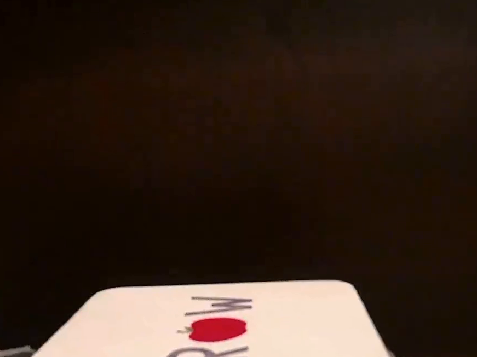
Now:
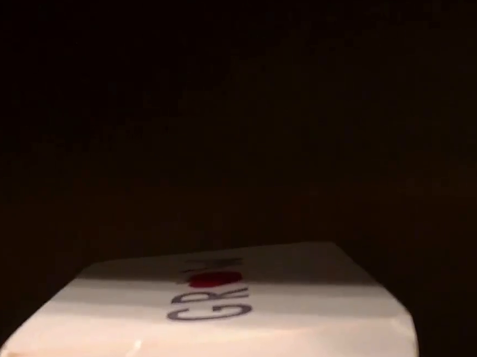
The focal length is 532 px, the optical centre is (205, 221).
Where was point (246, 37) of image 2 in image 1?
out of view
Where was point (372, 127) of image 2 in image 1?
[73, 27]
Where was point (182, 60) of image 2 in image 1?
out of view
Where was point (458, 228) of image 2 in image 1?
[144, 111]
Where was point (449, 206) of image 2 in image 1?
[136, 93]
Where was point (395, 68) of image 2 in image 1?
out of view
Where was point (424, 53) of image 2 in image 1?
out of view
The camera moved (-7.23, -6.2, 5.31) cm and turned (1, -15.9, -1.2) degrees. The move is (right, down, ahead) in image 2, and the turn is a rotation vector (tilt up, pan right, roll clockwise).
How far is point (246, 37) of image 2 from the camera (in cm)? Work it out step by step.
In image 1: out of view, so can't triangulate
Depth by eye ≈ 28.7 cm
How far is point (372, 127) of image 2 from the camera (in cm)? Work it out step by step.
In image 1: (73, 27)
Lens distortion: small
Corrected for the turn = (73, 27) rotated by (-1, 15.9, 1.2) degrees = (227, 42)
Disparity in x = 227 − 372 = -145 px
Pixels from centre = 227 − 205 = 22 px
Depth = (focal length × move right − pixels from centre × move ahead) / disparity = (532 × (-7.23) − 22 × 5.31) / (-145) = (-3846.36 − 116.82) / (-145) = -3963.18 / (-145) = 27.3 cm
